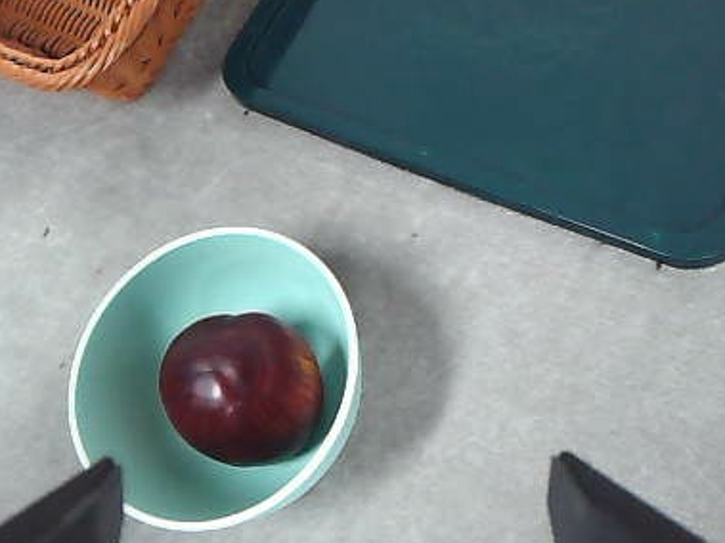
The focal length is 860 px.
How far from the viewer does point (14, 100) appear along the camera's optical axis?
493 millimetres

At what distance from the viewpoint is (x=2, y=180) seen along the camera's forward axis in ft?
1.548

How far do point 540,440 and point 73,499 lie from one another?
260 mm

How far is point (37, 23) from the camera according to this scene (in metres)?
0.502

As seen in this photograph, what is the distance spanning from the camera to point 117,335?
380mm

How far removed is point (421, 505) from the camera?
0.343 meters

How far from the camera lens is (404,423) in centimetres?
35.8

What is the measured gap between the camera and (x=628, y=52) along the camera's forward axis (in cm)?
39.2

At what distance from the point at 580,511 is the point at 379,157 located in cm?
31.3

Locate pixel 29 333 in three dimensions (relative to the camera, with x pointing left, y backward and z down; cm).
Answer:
(16.7, -42.8, 3.1)

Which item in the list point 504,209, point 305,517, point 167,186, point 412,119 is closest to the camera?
point 305,517

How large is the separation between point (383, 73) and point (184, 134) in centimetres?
10.9

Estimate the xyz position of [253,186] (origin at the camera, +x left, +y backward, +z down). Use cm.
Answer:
(5.4, -42.6, -4.2)

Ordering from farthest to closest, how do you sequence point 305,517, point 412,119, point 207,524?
point 412,119
point 305,517
point 207,524

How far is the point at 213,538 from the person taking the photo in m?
0.362

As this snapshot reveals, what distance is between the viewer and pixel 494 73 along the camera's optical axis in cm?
40.8

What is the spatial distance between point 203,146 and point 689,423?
0.265 meters

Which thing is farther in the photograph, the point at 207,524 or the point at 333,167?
the point at 333,167

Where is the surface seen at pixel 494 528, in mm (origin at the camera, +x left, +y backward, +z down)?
(-50, -332, 99)

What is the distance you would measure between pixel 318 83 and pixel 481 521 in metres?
0.226

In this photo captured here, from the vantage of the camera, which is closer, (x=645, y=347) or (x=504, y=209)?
(x=645, y=347)

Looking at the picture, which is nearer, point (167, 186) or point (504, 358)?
point (504, 358)

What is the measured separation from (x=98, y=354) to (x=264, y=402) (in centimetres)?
9.4
